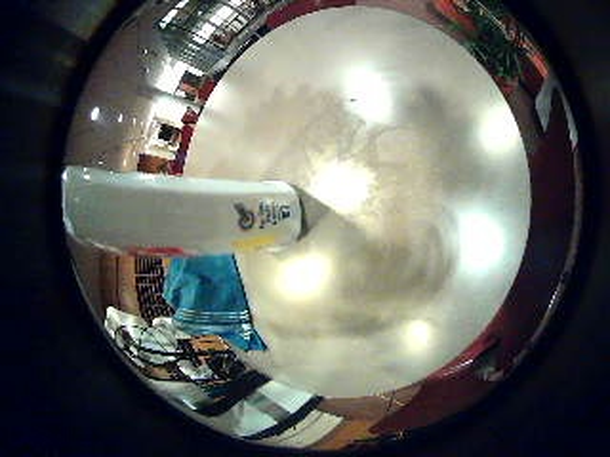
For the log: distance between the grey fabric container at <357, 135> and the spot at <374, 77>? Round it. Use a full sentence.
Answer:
I can't see the grey fabric container here.
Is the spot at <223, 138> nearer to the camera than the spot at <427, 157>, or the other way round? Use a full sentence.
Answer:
In this photo, of the spot at <427, 157> and the spot at <223, 138>, the one closer to the camera is the spot at <427, 157>.
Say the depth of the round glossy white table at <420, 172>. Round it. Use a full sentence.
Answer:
Along the camera's viewing axis, the round glossy white table at <420, 172> is 9 cm out.
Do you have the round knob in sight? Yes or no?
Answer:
No.
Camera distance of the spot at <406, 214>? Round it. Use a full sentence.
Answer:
The spot at <406, 214> sits 9 cm from the camera.
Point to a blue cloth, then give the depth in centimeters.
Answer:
<212, 299>, 14 cm
